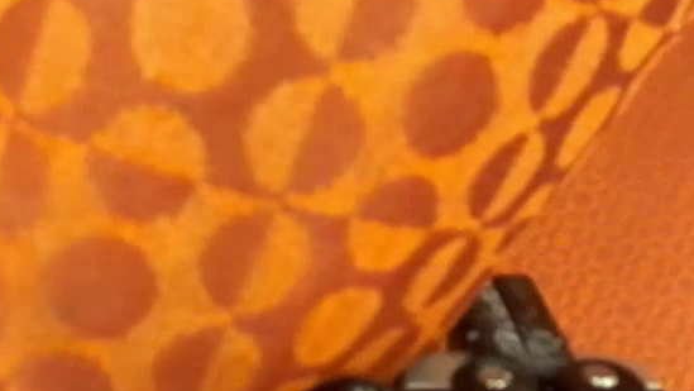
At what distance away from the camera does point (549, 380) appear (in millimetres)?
130

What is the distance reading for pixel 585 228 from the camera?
1.995ft

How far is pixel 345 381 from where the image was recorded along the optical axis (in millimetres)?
122

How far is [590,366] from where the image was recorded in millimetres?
130

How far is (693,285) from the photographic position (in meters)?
0.616

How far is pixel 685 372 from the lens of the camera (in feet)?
2.078

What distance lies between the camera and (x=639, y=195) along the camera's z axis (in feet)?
1.965
